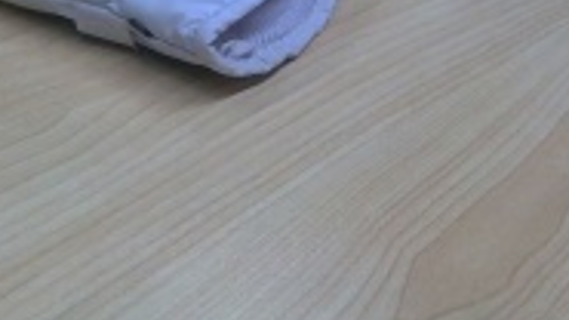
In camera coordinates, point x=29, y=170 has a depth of 20.0 cm.
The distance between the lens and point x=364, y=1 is 31.6 cm.
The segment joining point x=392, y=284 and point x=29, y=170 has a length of 11.2 cm.
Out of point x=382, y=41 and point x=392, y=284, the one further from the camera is point x=382, y=41.
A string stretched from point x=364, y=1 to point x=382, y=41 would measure 4.0 cm.
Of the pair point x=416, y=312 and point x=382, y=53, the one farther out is point x=382, y=53.
